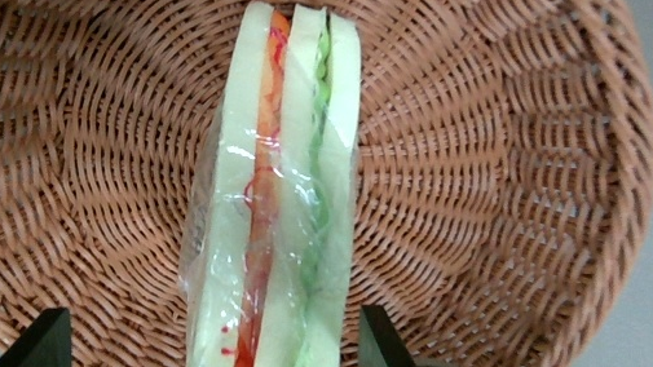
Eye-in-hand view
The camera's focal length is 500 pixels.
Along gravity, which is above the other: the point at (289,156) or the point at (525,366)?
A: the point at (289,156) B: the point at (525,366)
A

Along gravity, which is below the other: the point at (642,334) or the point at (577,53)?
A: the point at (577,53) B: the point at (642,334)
B

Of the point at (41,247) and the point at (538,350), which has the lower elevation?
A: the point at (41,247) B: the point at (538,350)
A

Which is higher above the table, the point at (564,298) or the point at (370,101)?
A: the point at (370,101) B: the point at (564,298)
B

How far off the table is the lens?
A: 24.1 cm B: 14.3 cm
A

